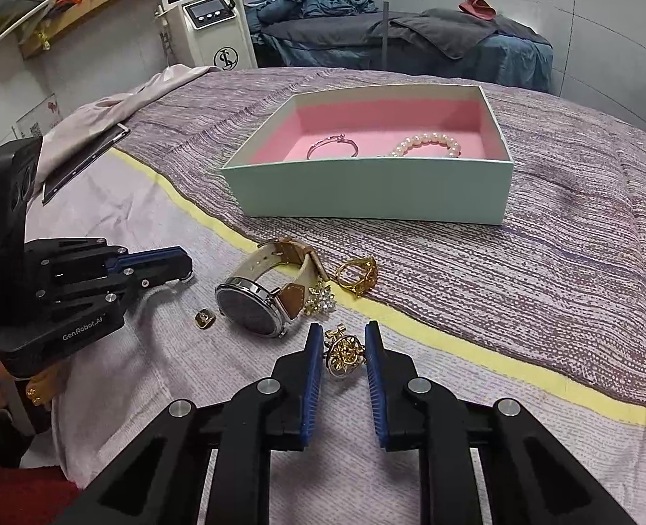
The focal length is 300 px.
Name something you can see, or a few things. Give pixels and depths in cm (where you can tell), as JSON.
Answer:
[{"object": "white machine", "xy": [207, 14]}, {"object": "watch", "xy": [255, 301], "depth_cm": 13.7}, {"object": "tablet", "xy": [83, 162]}, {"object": "gold ring", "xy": [358, 275]}, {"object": "gold ornament", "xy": [344, 354], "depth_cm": 13.0}]

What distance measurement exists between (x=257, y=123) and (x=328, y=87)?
13.8 centimetres

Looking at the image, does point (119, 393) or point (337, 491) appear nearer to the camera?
point (337, 491)

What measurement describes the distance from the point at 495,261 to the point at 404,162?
0.079 meters

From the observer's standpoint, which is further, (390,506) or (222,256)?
(222,256)

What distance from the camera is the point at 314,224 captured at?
0.211 meters

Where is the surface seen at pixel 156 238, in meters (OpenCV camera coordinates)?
(-0.152, -0.021, 0.237)

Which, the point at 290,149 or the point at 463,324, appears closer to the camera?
the point at 463,324

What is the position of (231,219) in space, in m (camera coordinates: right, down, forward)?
(-0.077, -0.036, 0.237)

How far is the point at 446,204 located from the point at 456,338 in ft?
0.275

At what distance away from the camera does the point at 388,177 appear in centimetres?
16.7

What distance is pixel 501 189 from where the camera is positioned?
0.477 ft

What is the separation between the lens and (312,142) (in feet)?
0.969

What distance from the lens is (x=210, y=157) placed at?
313 millimetres

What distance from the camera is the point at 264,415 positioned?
0.071 m

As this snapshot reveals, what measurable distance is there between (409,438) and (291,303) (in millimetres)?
94

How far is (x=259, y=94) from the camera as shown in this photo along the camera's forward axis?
0.433m

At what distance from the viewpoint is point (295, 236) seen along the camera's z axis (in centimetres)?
20.8
